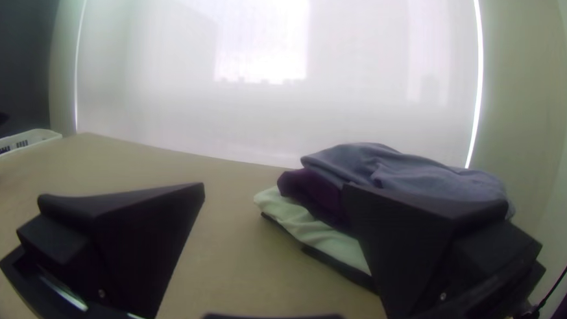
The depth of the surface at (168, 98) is 0.704 m.
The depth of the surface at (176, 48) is 0.643 m.
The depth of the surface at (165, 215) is 0.069 m.
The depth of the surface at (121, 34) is 0.653 m.
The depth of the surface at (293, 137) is 0.677 m.
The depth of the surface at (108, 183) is 0.361 m.
